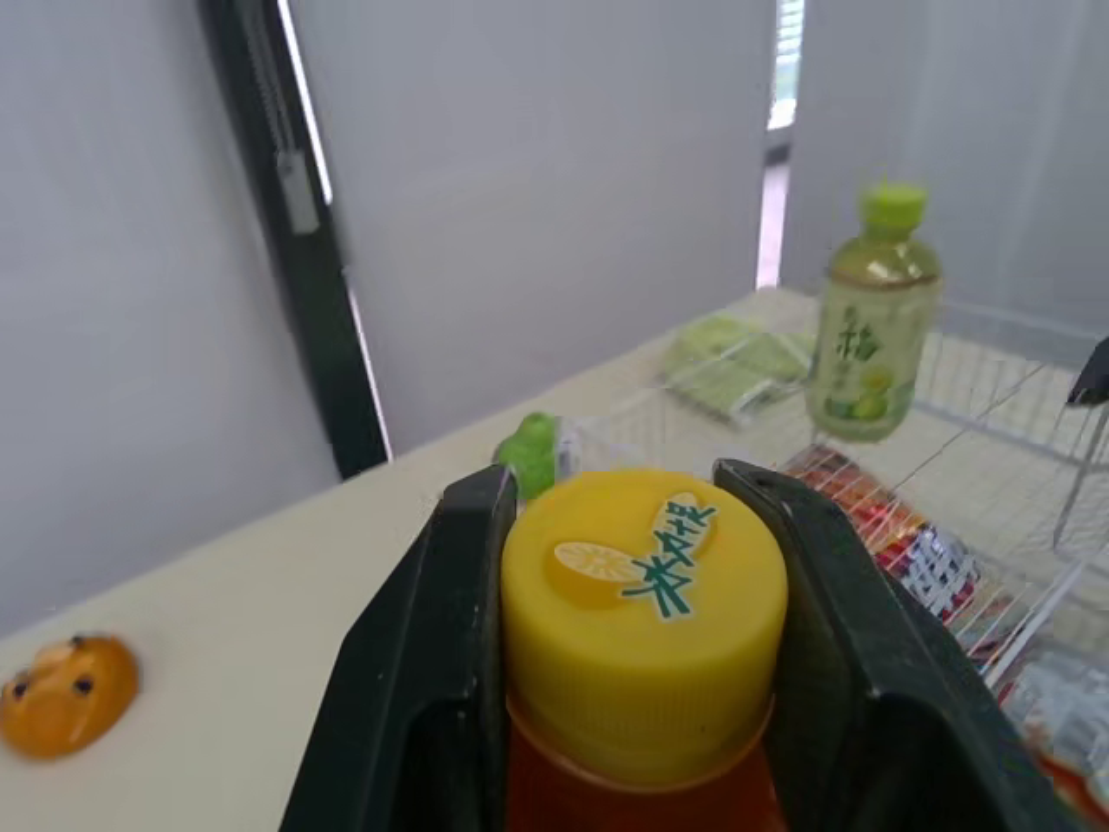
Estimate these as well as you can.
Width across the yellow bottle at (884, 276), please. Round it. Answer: around 6 centimeters
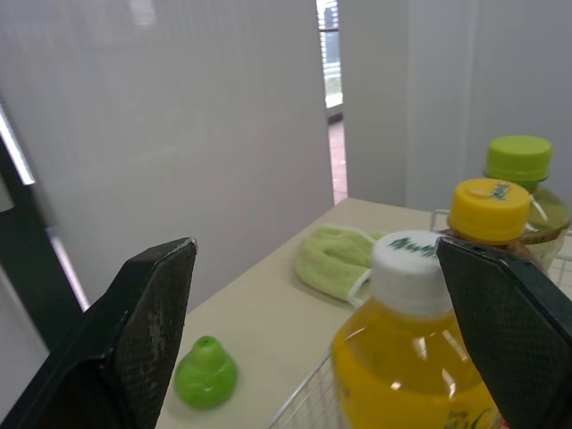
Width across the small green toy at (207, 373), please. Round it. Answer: around 7 centimeters
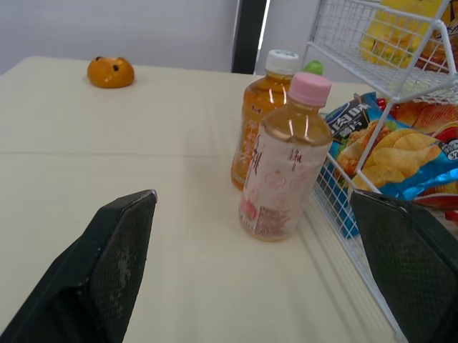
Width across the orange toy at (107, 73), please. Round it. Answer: around 6 centimeters
